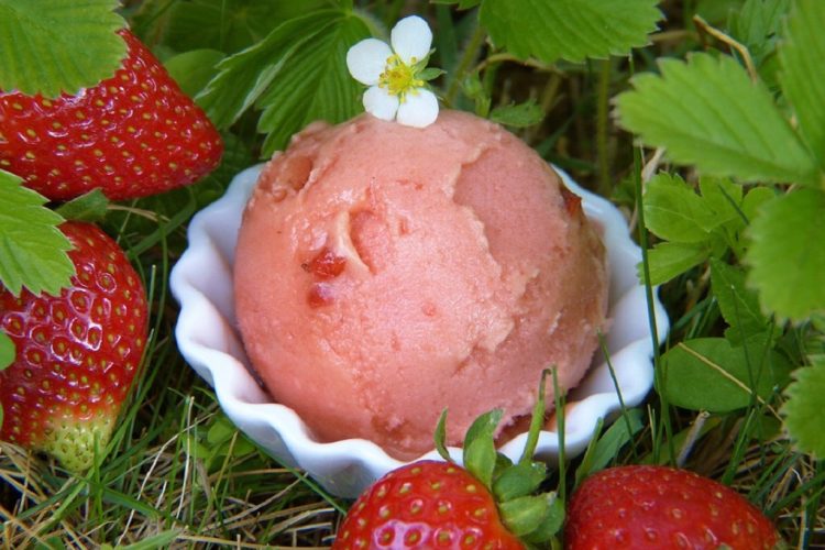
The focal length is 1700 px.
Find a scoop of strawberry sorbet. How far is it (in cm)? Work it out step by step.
Location: (416, 279)
Edge pixels: (234, 279), (604, 276)
Size in the image = sqrt((604 - 234)^2 + (279 - 276)^2) = 370 px
Real size: about 6.1 cm
Depth = focal length * real size / size in the image = 1700 * 6.1 / 370 = 28.0 cm
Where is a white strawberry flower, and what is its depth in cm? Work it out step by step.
Location: (396, 74)
Edge pixels: (393, 28), (405, 124)
Size in the image = sqrt((405 - 393)^2 + (124 - 28)^2) = 97 px
Real size: about 1.7 cm
Depth = focal length * real size / size in the image = 1700 * 1.7 / 97 = 29.8 cm
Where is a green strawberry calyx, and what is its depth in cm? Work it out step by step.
Location: (512, 476)
Edge pixels: (446, 410), (549, 540)
Size in the image = sqrt((549 - 446)^2 + (540 - 410)^2) = 166 px
Real size: about 2.5 cm
Depth = focal length * real size / size in the image = 1700 * 2.5 / 166 = 25.6 cm
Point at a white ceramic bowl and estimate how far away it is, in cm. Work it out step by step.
Location: (364, 455)
Edge pixels: (179, 341), (650, 359)
Size in the image = sqrt((650 - 179)^2 + (359 - 341)^2) = 471 px
Real size: about 8.1 cm
Depth = focal length * real size / size in the image = 1700 * 8.1 / 471 = 29.2 cm
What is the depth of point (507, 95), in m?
0.370
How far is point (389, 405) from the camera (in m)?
0.279
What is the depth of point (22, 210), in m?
0.270
